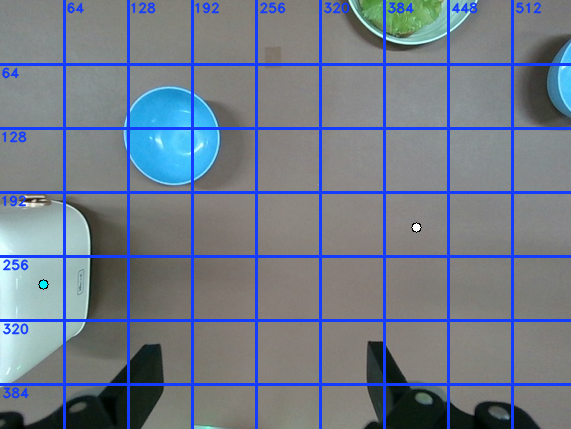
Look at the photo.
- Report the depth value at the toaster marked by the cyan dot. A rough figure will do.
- 45 centimetres.
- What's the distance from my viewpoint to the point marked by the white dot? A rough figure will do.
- 56 centimetres.
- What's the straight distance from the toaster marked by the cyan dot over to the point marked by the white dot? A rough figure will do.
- 54 centimetres.
